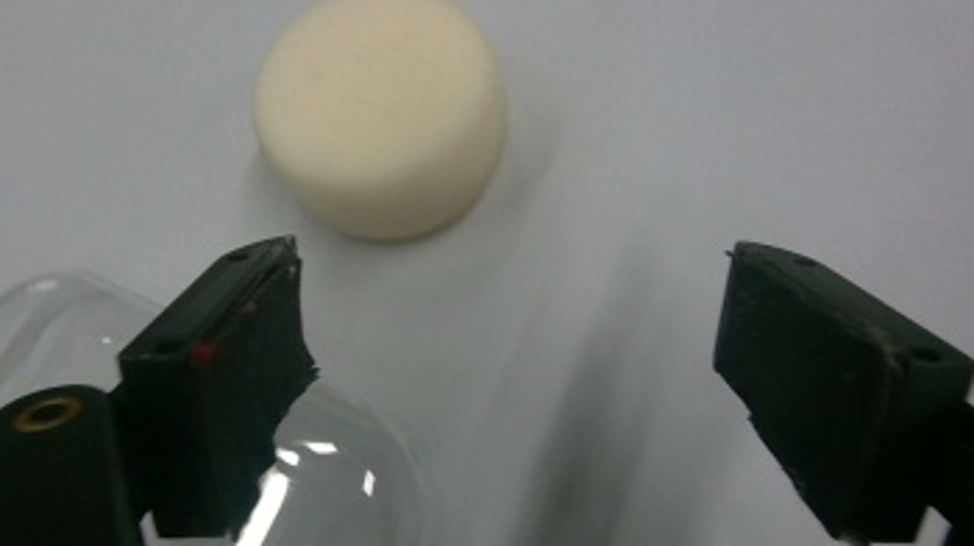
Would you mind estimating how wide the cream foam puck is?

The span of the cream foam puck from edge to edge is 6.1 cm.

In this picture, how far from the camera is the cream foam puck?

The camera is separated from the cream foam puck by 14.8 cm.

